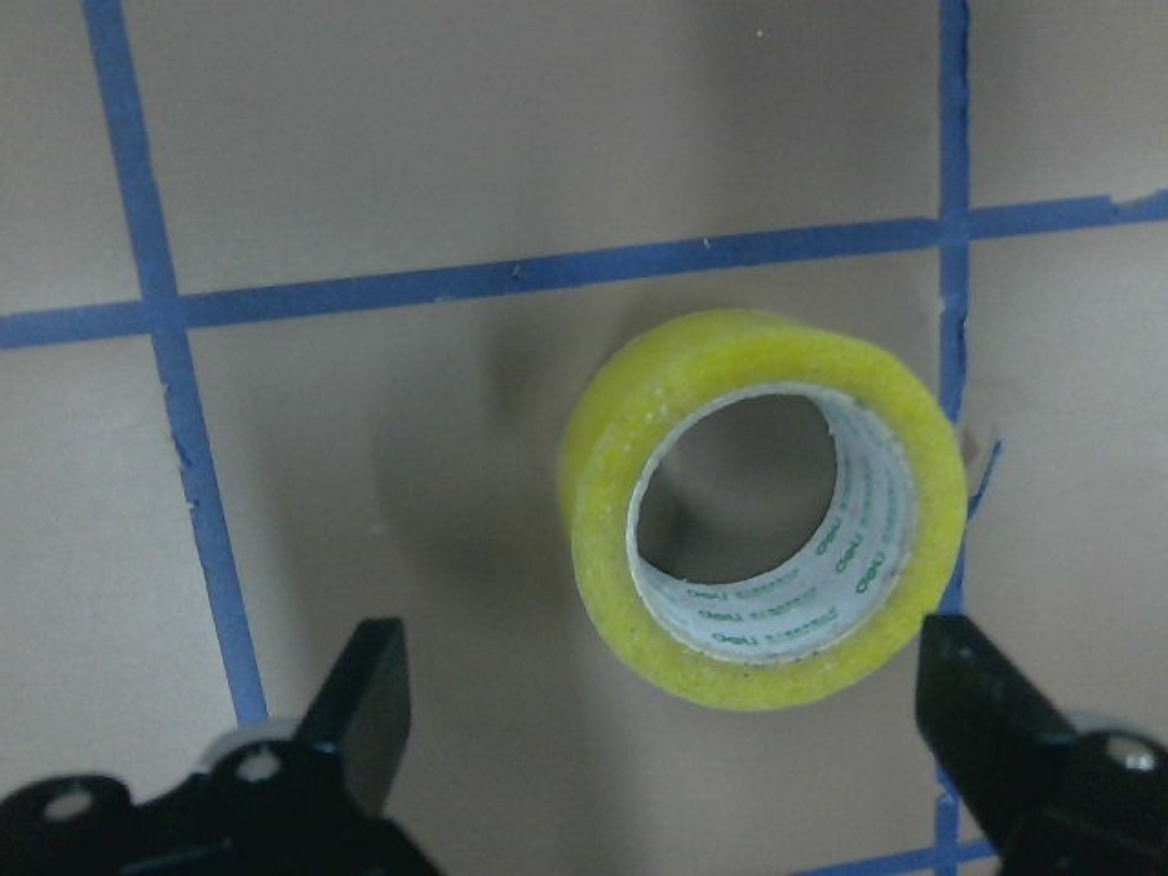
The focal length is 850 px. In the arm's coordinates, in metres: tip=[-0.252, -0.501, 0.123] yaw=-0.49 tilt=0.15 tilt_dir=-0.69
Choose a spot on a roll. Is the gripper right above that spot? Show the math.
Roll: at (772, 639)
Where the gripper would land: (612, 529)
Gap right in the picture ≈ 0.048 m
Gap up in the picture ≈ -0.040 m
Picture right, in the arm's axes = (cos(yaw), sin(yaw)) = (cos(-0.49), sin(-0.49)) = (0.882, -0.471)
Picture up, in the arm's axes = (-sin(yaw), cos(yaw)) = (0.471, 0.882)
Move = gap right * picture right + gap up * picture up = 0.048 * (0.882, -0.471) + (-0.040) * (0.471, 0.882) = (0.023, -0.058) m
Target = tip + move = (-0.252, -0.501) + (0.023, -0.058) = (-0.229, -0.559) m
Length of the move = sqrt(0.023^2 + (-0.058)^2) = 0.062 m
Lined up (within 0.02 m)? 0.062 >= 0.02, so no
